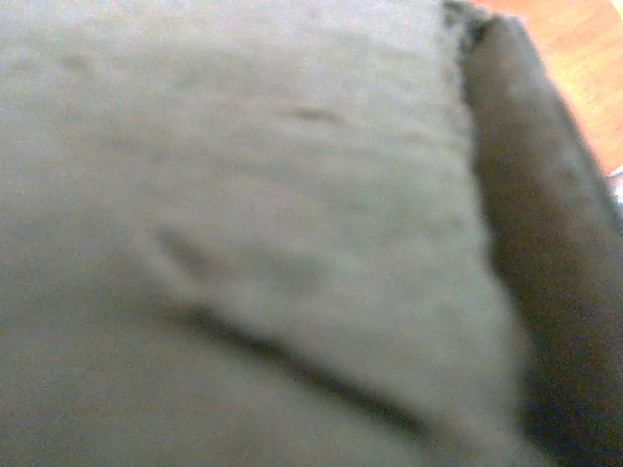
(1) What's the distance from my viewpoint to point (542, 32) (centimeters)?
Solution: Looks like 18.5 centimeters.
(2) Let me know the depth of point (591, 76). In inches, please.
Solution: Point (591, 76) sits about 7.3 inches away.
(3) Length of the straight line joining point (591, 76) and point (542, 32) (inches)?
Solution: roughly 1.3 inches
